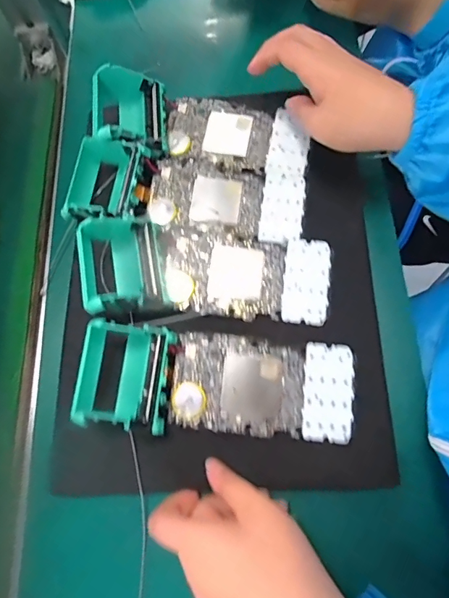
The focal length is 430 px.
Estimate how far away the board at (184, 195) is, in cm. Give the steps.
Edge pixels: (74, 165), (306, 194)
Real size: about 19.5 cm
Size in pixels = sqrt((306 - 74)^2 + (194 - 165)^2) = 234 px
Depth = focal length * real size / size in pixels = 430 * 19.5 / 234 = 35.8 cm
